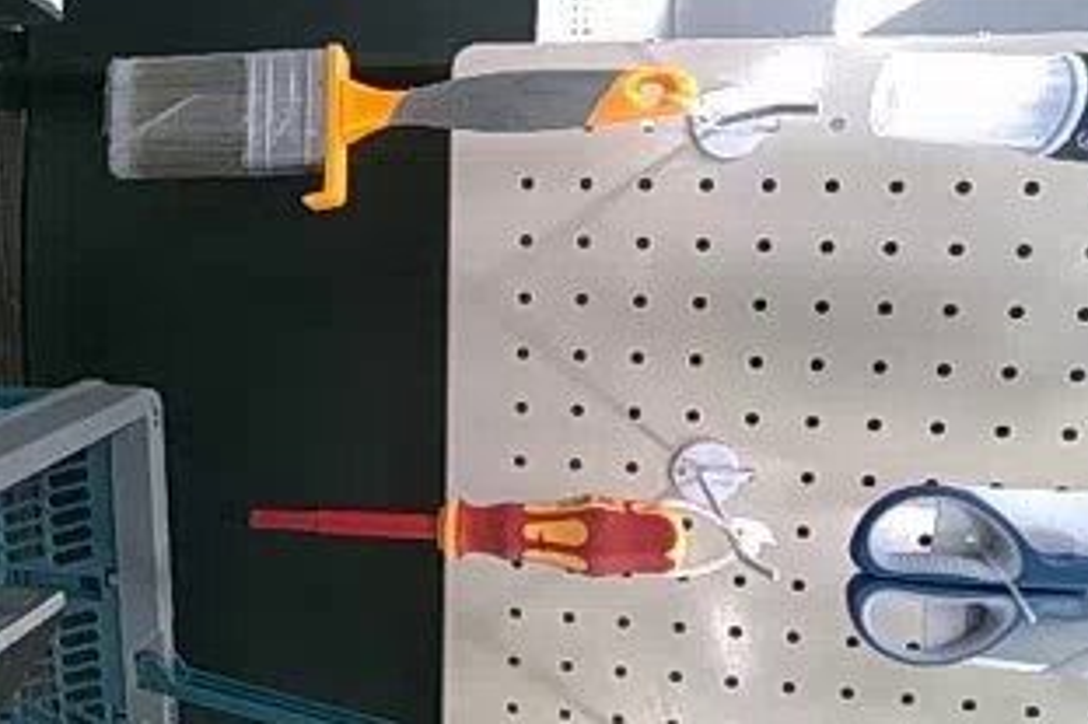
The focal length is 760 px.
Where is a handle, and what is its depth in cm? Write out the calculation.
Position in the image: (627, 103)
Edges: (602, 100), (699, 84)
Size in the image = √((699 − 602)² + (100 − 84)²) = 98 px
True size ≈ 3.7 cm
Depth = focal length × true size ÷ size in the image = 760 × 3.7 ÷ 98 = 28.7 cm
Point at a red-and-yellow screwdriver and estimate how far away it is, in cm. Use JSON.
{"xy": [603, 536], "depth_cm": 30.2}
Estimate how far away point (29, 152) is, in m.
0.45
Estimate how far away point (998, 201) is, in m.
0.35
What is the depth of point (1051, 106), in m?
0.25
